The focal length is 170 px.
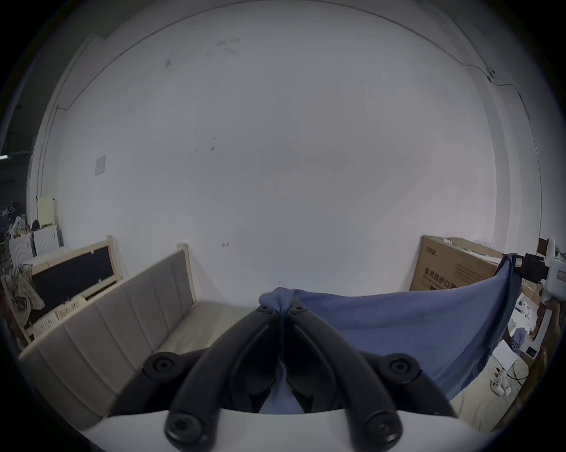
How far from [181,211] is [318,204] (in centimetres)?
80.0

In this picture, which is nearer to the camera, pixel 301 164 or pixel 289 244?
pixel 301 164

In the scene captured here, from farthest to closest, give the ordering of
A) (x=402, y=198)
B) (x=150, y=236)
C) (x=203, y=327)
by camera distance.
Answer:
(x=150, y=236) → (x=402, y=198) → (x=203, y=327)

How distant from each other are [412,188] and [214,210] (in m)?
1.199

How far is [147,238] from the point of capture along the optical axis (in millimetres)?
930

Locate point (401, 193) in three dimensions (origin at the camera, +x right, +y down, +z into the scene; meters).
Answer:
(0.712, -0.200, 0.832)

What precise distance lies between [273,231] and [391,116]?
1018mm

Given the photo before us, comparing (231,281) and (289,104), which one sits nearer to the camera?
(289,104)

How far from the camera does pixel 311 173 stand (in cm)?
83.6

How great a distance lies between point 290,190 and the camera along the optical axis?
855mm

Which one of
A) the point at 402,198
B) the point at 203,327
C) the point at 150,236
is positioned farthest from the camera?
the point at 150,236

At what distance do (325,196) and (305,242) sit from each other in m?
0.269

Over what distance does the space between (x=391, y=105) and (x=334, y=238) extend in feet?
3.094

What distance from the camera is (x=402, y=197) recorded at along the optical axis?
83.7 cm

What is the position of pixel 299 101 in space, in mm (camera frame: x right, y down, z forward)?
(87, -701, 760)

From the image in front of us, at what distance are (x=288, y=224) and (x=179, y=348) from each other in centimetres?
84.1

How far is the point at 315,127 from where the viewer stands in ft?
2.586

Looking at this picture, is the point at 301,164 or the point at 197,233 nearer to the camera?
the point at 301,164

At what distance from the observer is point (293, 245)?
0.907 metres

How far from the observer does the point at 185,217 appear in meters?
0.896

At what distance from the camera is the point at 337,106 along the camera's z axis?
0.757 m

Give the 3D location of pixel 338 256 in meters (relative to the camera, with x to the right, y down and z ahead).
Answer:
(0.316, 0.170, 0.911)

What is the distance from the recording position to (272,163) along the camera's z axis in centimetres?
83.3
